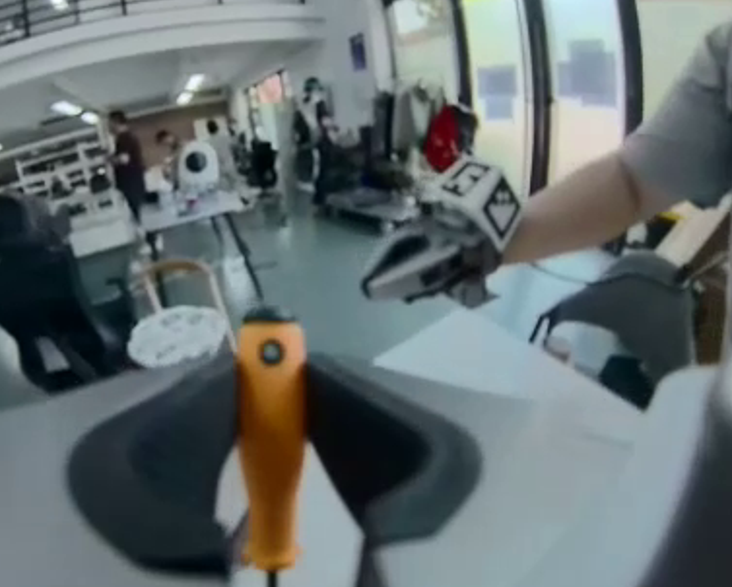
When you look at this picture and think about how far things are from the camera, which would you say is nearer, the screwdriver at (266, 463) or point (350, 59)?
the screwdriver at (266, 463)
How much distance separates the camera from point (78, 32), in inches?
46.8 in
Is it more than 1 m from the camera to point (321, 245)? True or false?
true
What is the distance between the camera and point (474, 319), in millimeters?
696 mm
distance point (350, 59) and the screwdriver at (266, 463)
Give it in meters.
4.094 m
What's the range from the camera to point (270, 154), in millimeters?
4209 mm
